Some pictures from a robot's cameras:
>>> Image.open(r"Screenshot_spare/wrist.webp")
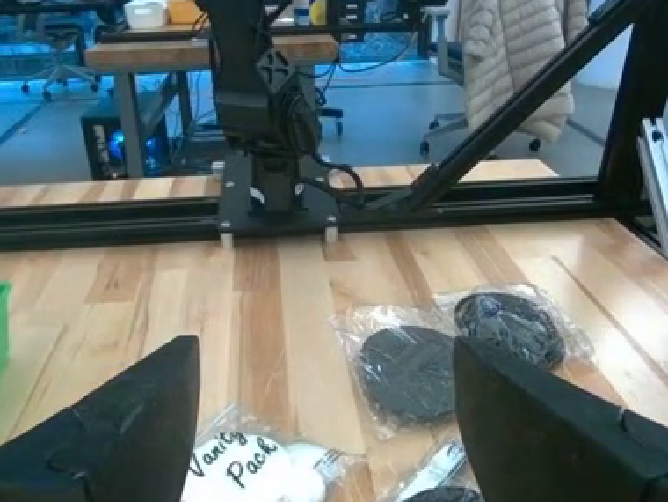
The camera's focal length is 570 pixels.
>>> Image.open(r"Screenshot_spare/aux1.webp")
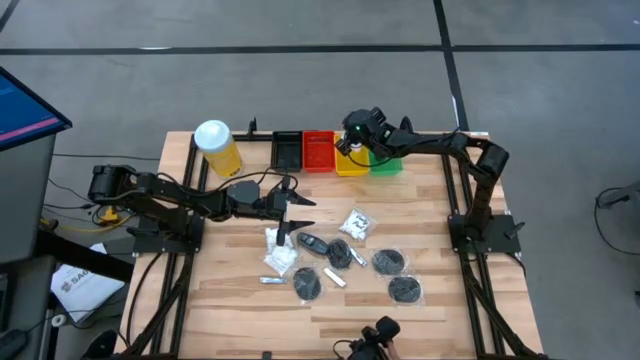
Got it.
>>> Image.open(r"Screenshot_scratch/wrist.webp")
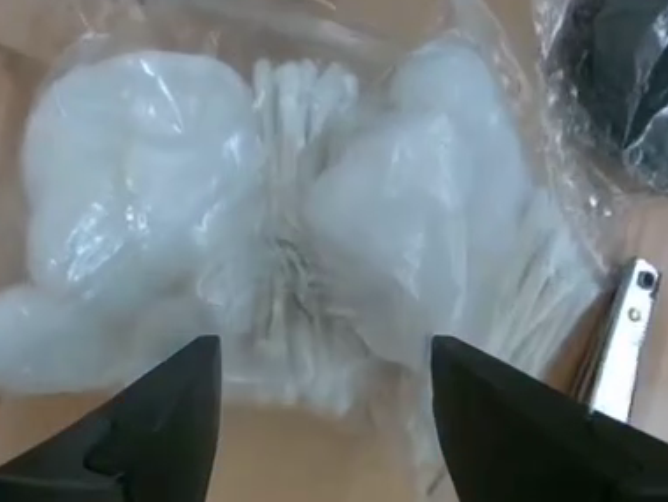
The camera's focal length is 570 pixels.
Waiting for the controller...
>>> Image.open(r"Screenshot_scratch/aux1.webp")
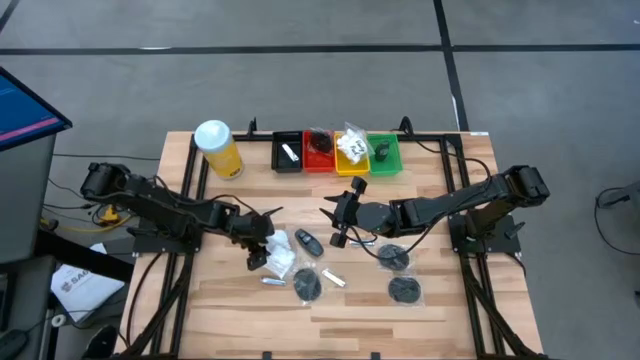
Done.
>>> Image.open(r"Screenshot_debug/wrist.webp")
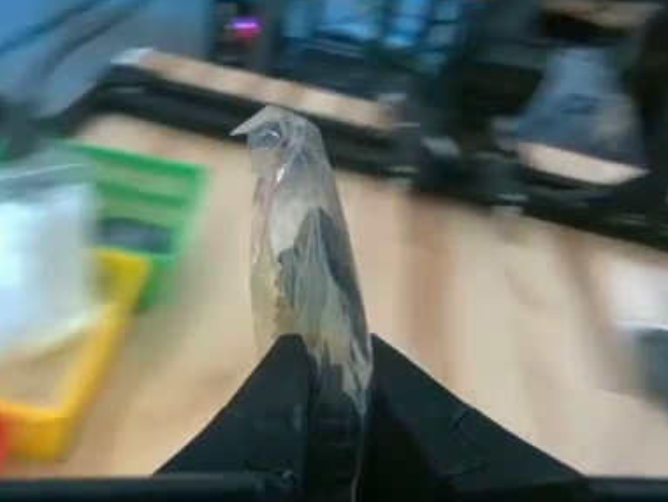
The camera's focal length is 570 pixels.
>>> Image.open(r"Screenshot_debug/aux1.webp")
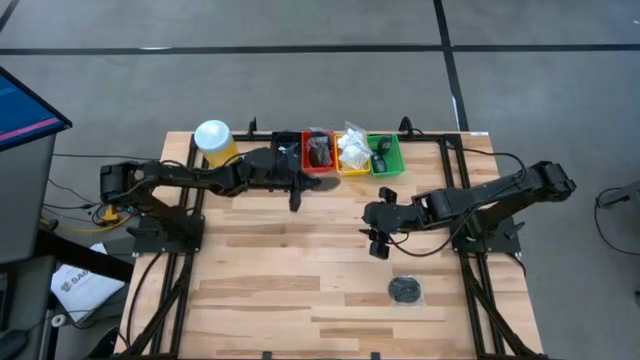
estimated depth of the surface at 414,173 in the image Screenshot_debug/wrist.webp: 0.563 m
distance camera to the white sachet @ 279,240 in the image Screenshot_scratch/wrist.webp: 0.123 m
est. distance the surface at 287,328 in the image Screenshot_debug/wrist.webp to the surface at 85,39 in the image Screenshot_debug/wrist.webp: 3.133 m
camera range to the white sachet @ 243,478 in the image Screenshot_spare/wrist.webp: 0.300 m
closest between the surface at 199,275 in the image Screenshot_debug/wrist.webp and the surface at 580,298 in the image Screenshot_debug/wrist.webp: the surface at 199,275 in the image Screenshot_debug/wrist.webp
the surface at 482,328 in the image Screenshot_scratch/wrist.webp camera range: 0.149 m
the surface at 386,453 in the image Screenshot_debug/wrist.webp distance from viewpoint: 0.075 m
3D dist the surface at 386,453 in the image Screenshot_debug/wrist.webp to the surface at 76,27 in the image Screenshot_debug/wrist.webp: 3.331 m
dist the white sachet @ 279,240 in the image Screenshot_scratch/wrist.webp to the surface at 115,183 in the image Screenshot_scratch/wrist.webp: 0.036 m
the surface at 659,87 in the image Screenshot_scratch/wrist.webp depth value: 0.176 m
